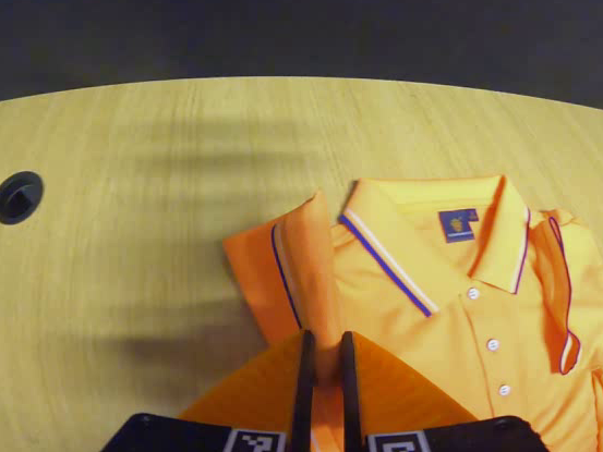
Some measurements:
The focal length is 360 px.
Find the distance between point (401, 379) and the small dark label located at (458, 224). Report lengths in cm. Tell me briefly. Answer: 18.4 cm
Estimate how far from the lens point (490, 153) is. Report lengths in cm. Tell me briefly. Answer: 31.0 cm, roughly.
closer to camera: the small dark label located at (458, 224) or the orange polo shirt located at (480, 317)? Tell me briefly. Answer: Looks like the orange polo shirt.
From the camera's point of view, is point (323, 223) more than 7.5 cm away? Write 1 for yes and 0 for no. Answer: 1
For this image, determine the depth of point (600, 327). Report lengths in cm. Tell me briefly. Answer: Depth: 21.0 cm.
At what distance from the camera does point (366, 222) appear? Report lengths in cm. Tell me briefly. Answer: Point (366, 222) sits about 24.1 cm away.
